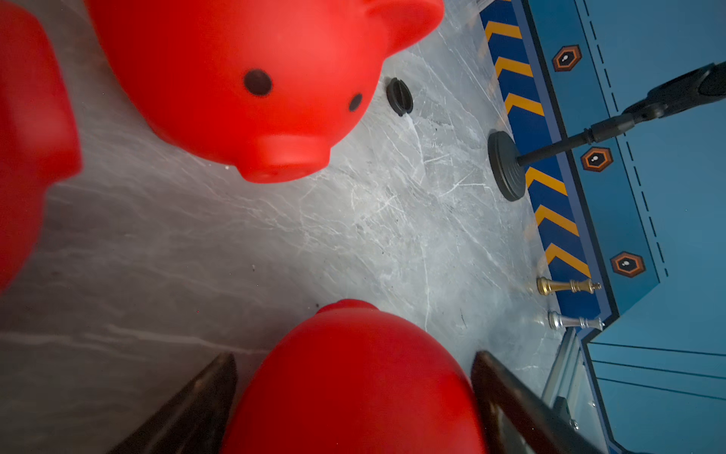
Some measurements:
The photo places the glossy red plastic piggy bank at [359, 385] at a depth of 3 inches.
